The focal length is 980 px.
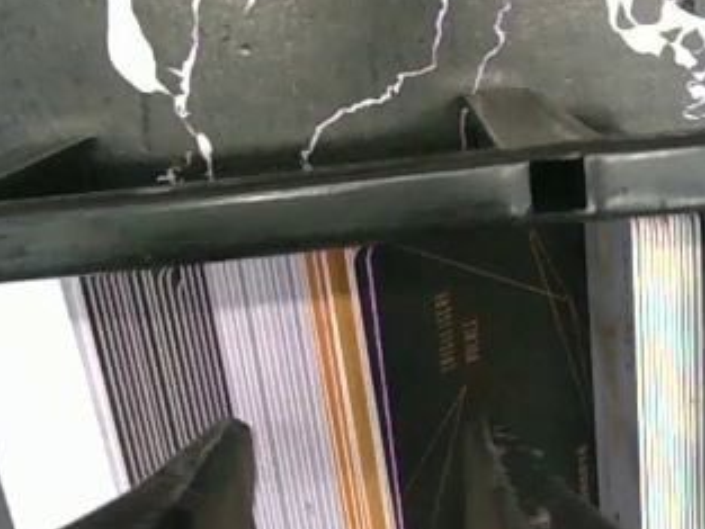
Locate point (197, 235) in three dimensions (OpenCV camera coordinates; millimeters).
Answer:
(-20, -4, 127)

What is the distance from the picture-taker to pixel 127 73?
20.0cm

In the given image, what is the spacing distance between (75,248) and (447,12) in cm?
9.7

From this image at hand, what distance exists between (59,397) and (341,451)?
0.173 ft

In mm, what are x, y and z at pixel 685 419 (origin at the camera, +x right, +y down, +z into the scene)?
(54, 25, 154)

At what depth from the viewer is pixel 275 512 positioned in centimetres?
18.8

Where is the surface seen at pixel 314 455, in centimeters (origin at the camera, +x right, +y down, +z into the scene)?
(-0.7, 3.7, 18.6)

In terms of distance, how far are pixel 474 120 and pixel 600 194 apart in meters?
0.064

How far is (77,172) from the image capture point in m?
0.197

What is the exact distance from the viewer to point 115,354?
0.179 metres

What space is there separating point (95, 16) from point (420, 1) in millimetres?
64

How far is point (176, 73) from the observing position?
0.199 meters

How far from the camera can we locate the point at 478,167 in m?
0.124

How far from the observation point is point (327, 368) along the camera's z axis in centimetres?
18.2

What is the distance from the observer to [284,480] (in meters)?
0.187

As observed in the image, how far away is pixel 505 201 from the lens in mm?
126

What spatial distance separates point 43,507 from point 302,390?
0.174 feet

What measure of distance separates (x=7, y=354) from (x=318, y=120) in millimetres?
75
